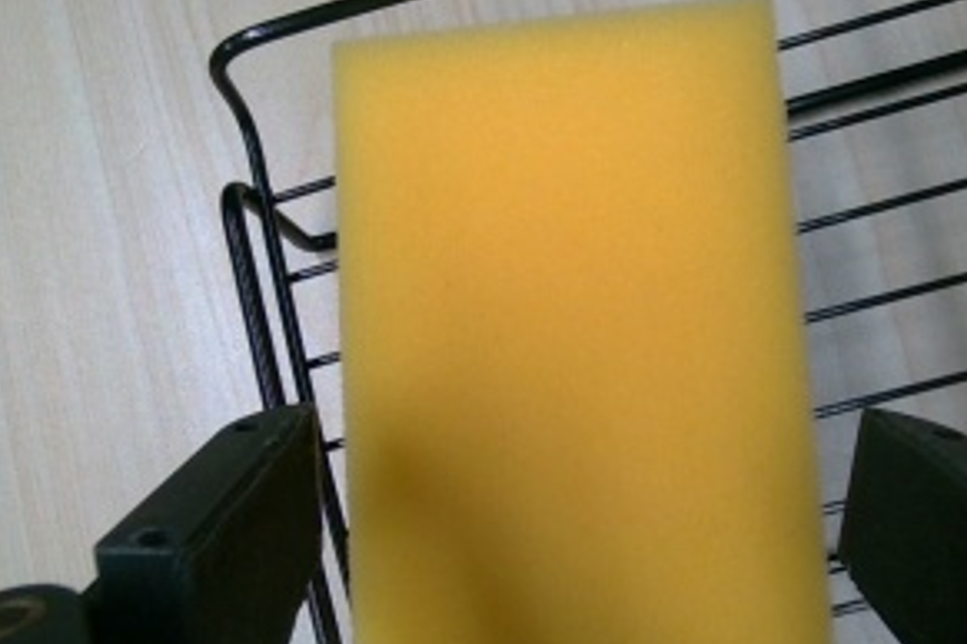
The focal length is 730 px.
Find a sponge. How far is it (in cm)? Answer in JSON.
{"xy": [579, 376], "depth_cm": 10.4}
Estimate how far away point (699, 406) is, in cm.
10.2
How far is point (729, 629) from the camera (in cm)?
9.9
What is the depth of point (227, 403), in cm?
18.1
